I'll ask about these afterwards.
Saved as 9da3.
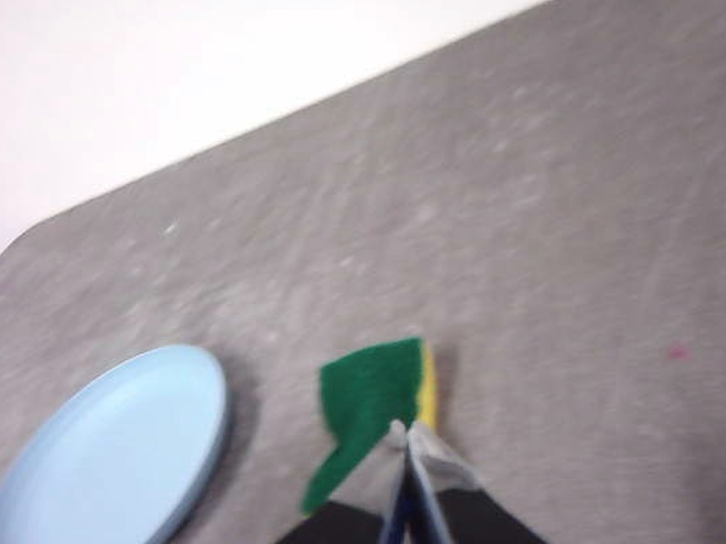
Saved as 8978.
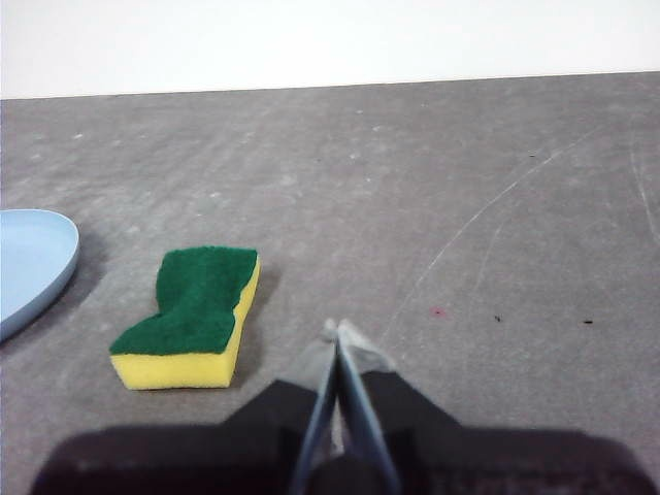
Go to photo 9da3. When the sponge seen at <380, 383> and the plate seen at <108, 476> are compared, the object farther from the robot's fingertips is the plate.
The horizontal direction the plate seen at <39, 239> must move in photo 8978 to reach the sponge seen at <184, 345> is right.
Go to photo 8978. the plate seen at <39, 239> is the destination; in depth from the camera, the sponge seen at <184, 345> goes farther
